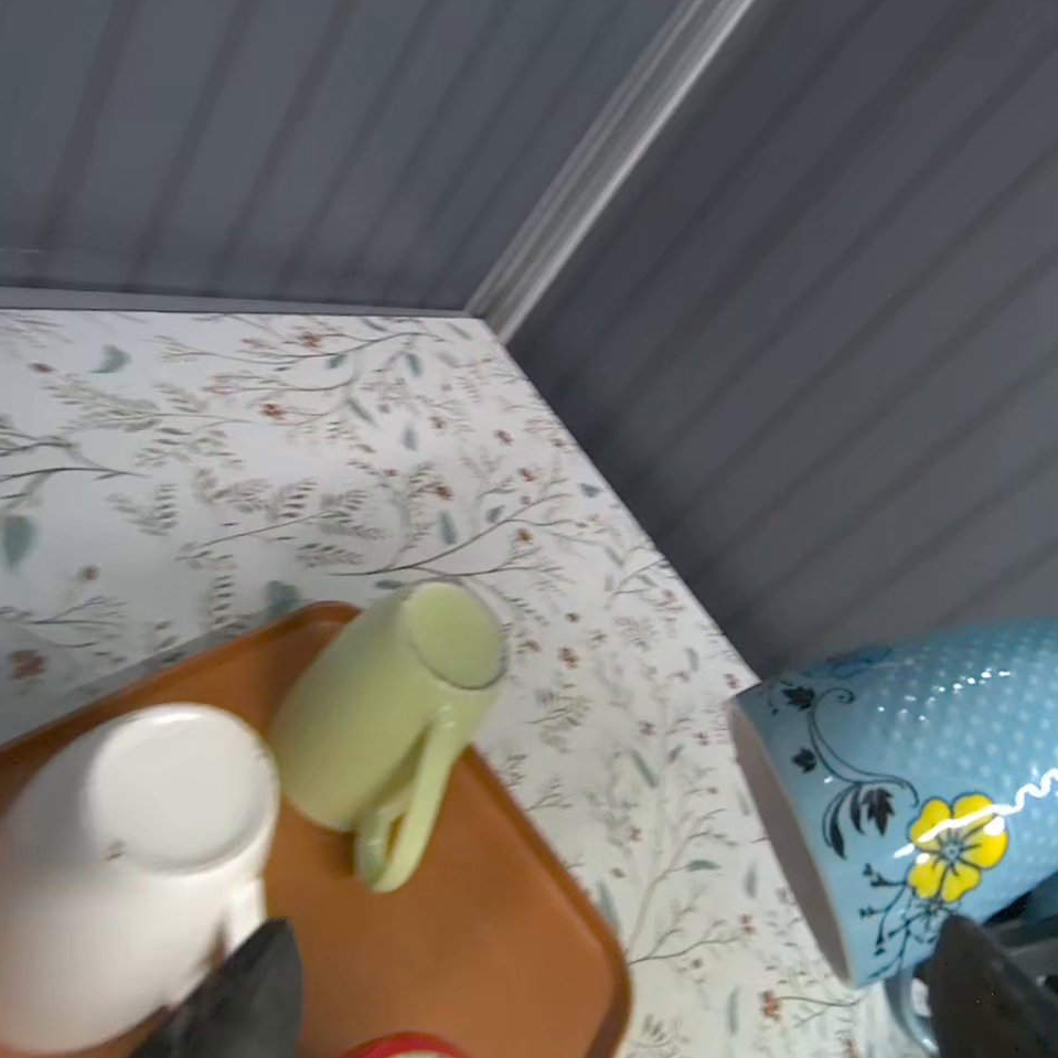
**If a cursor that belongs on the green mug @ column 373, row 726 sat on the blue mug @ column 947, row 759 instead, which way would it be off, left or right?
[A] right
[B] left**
A

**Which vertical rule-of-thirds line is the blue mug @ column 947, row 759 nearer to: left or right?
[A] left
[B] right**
B

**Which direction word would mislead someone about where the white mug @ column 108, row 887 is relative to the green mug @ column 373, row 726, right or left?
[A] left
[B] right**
B

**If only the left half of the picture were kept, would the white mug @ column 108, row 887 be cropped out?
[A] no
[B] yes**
A

